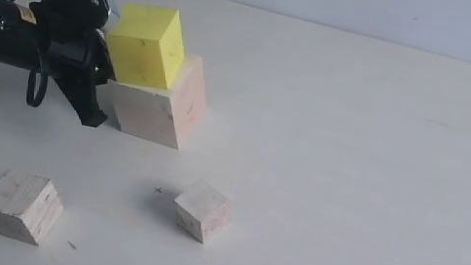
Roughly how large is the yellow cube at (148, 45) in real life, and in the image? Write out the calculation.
Real size ≈ 8.7 cm
Edge pixels: (106, 39), (185, 51)
Size in the image = √((185 - 106)² + (51 - 39)²) = 80 px
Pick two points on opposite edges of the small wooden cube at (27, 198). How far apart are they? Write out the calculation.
Real size ≈ 7.1 cm
Edge pixels: (2, 234), (42, 177)
Size in the image = √((42 - 2)² + (234 - 177)²) = 70 px
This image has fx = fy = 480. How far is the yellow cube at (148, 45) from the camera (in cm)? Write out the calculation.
Depth = focal length × real size / size in the image = 480 × 8.7 / 80 = 52.2 cm
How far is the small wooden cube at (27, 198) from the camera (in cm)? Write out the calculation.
Depth = focal length × real size / size in the image = 480 × 7.1 / 70 = 48.7 cm
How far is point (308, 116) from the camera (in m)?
0.605
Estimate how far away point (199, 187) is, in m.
0.485
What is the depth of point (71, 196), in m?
0.529
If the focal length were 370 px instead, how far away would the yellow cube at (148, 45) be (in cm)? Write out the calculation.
Depth = focal length × real size / size in the image = 370 × 8.7 / 80 = 40.2 cm
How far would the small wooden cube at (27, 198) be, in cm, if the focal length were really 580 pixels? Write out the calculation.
Depth = focal length × real size / size in the image = 580 × 7.1 / 70 = 58.8 cm
